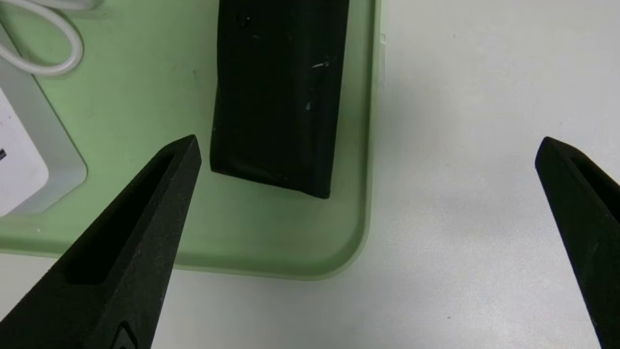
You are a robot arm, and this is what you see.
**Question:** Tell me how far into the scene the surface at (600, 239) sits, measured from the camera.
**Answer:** 8.5 cm

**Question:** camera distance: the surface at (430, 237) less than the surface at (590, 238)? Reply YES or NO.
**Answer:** NO

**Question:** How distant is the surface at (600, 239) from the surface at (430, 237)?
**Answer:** 16.3 cm

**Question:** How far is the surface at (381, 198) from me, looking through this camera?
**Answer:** 25.1 cm

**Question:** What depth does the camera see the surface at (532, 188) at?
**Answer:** 23.6 cm

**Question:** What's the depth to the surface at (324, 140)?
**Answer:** 22.2 cm

